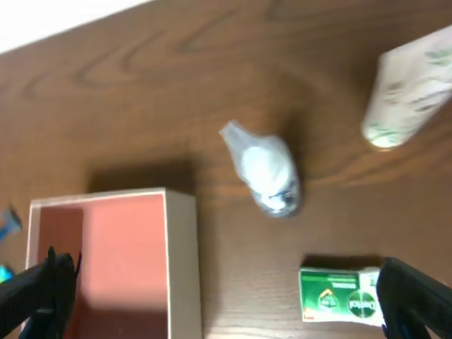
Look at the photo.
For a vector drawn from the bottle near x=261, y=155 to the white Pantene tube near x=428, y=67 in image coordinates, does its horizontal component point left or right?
right
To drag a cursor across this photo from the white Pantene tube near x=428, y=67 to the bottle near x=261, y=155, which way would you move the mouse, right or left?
left
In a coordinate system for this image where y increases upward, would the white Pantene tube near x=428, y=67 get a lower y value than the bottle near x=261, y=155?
no
